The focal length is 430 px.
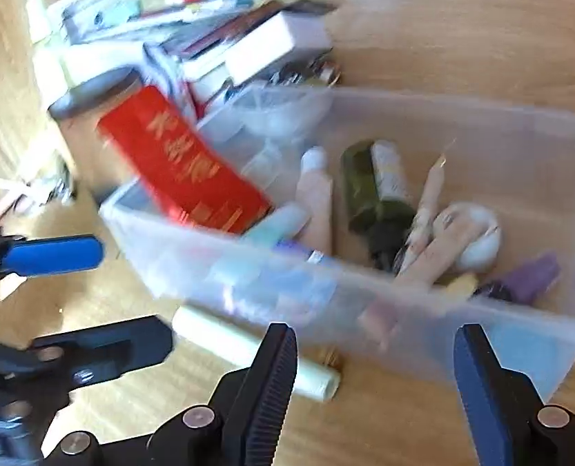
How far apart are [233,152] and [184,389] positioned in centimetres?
17.9

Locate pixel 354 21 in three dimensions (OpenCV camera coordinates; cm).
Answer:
(5.5, -19.6, 35.7)

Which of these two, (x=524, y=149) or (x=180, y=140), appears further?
(x=180, y=140)

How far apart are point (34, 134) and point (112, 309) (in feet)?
1.115

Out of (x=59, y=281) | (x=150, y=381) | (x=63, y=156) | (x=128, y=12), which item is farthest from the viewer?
(x=63, y=156)

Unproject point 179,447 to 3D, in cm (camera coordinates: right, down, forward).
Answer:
(-2.2, 3.9, 7.1)

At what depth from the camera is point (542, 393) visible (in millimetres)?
152

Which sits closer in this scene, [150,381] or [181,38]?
[150,381]

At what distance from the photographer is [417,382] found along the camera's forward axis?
192mm

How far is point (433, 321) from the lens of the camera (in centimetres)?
15.0

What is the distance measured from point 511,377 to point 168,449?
75mm

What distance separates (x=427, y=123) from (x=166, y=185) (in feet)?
0.568

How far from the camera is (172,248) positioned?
221mm

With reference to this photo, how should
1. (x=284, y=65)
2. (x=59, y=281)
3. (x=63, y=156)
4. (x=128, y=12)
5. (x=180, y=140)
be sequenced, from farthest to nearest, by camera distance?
(x=63, y=156)
(x=128, y=12)
(x=284, y=65)
(x=59, y=281)
(x=180, y=140)

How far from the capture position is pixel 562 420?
0.065 meters

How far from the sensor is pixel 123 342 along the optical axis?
13.5 centimetres

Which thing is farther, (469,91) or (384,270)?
(469,91)

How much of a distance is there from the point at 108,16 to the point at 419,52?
0.385 meters

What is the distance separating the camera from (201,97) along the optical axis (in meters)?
0.383

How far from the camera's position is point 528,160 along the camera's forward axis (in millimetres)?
238

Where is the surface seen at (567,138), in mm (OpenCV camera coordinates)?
(167, -58, 212)

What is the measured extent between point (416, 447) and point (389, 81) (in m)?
0.321

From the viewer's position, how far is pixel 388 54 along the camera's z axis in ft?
1.179
